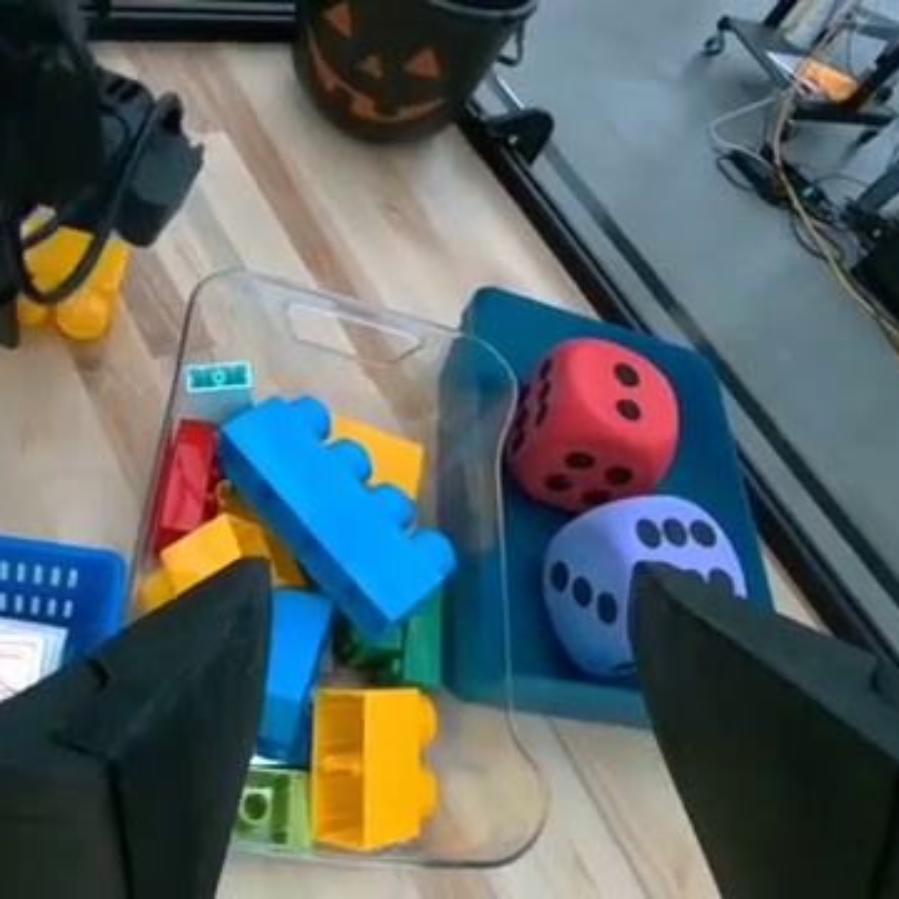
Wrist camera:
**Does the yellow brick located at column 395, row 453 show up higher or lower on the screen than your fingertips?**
higher

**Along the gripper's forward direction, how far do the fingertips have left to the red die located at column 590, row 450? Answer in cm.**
about 35.1 cm

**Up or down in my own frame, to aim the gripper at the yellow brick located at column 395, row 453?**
down

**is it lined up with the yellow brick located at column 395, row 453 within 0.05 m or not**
no

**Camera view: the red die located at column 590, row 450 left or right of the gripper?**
right

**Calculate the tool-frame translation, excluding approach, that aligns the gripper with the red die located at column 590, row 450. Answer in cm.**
right: 11.4 cm, down: 10.9 cm

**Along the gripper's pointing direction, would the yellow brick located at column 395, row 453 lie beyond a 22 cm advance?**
yes

